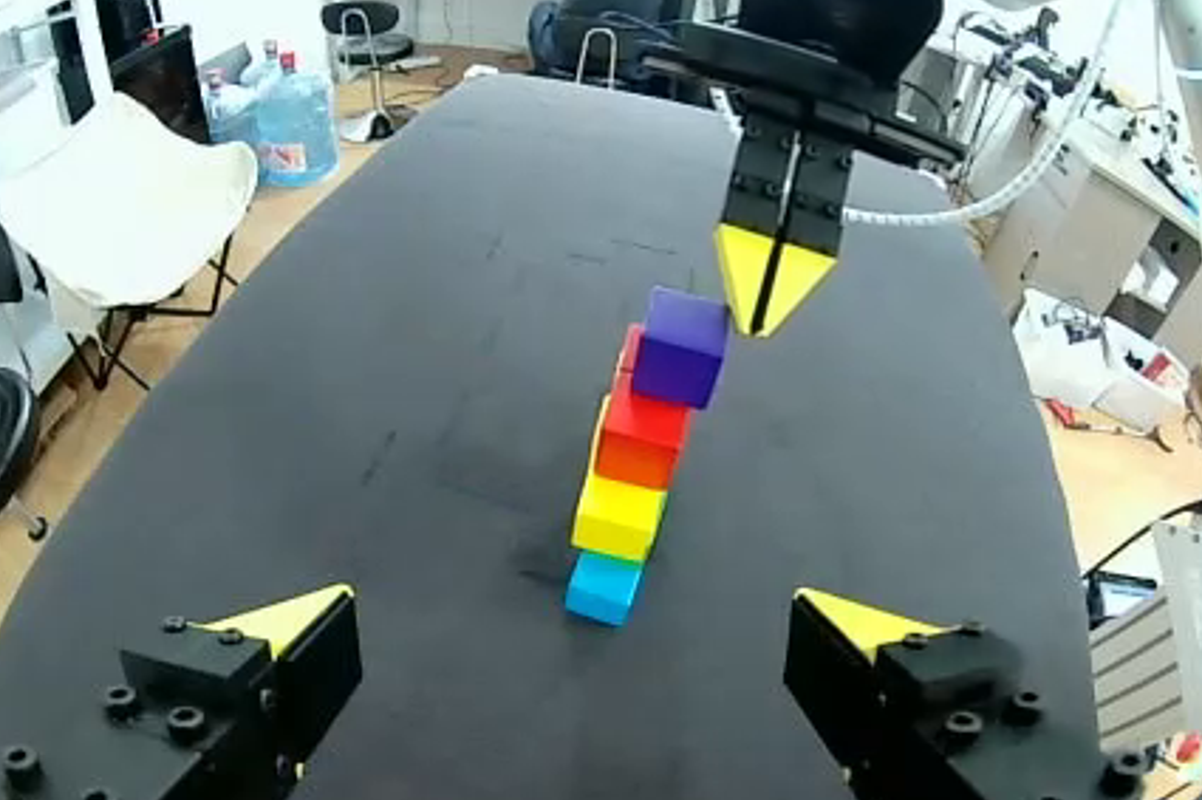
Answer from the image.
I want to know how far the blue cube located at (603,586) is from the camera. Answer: ~26.4 centimetres.
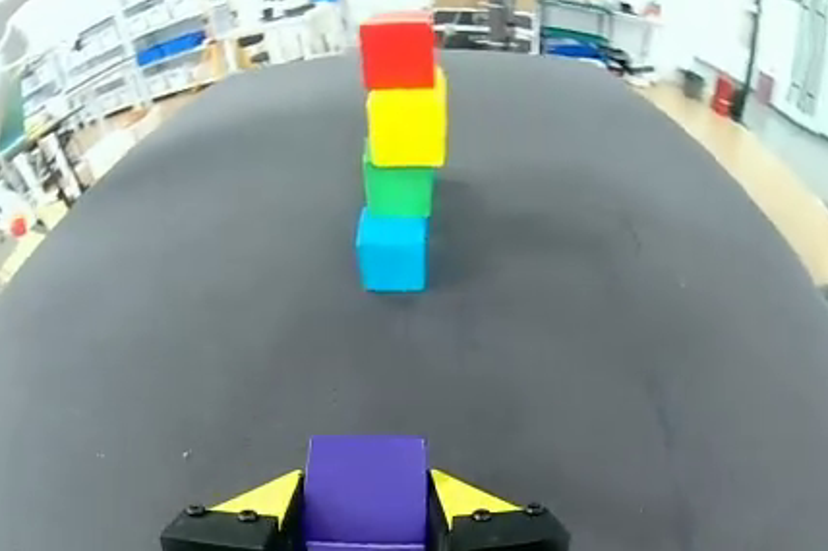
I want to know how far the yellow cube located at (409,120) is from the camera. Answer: ~15.0 centimetres.
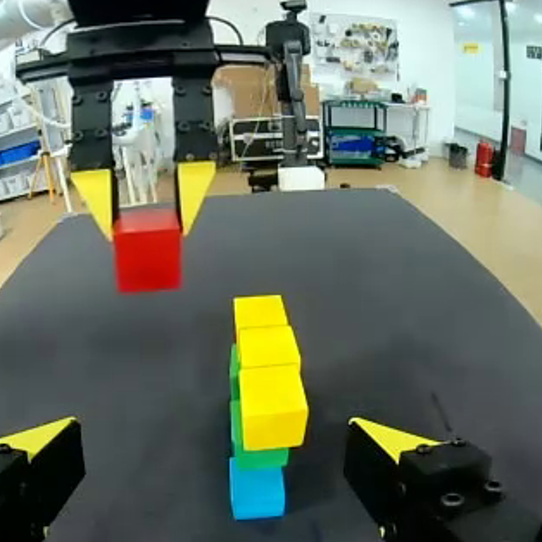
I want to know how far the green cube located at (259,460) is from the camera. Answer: ~18.6 centimetres.
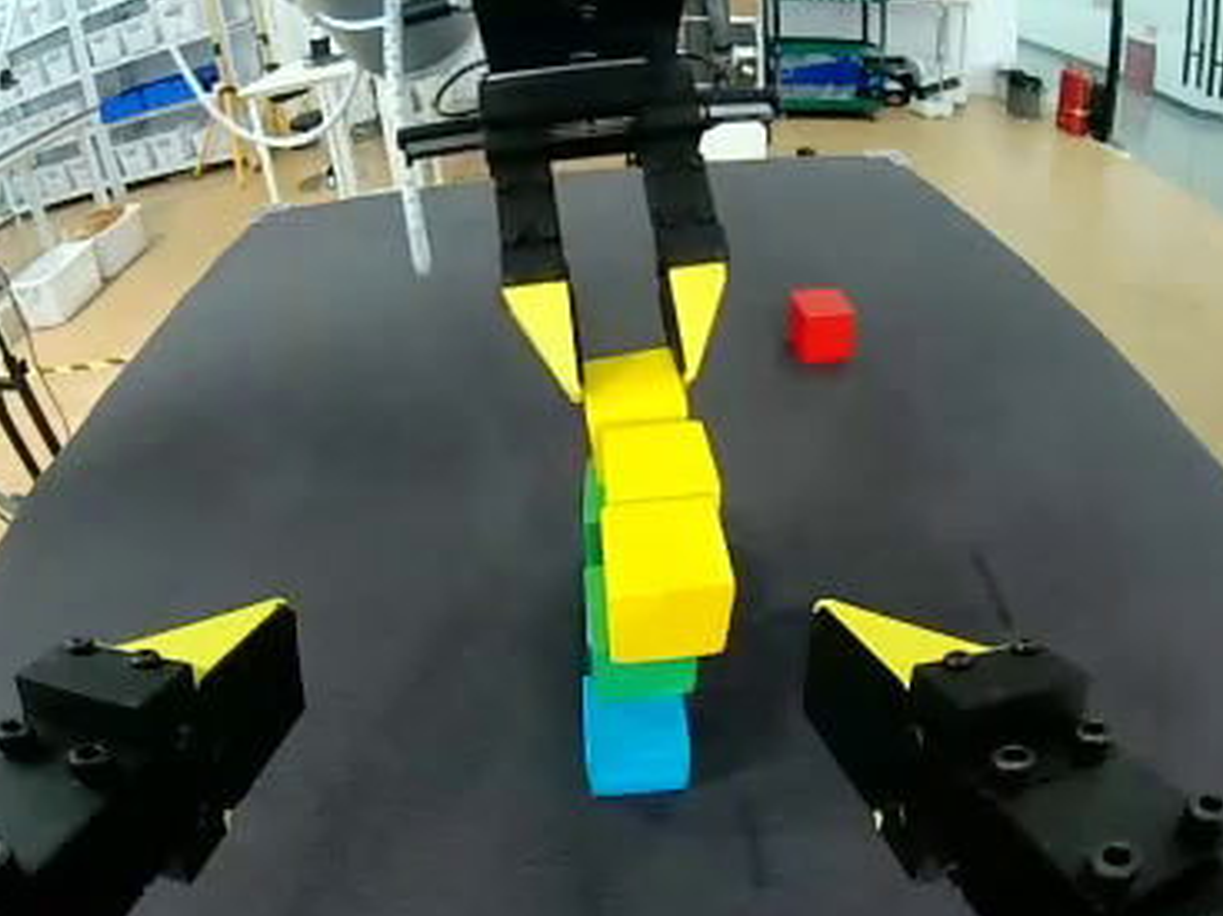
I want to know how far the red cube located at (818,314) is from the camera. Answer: ~36.7 centimetres.
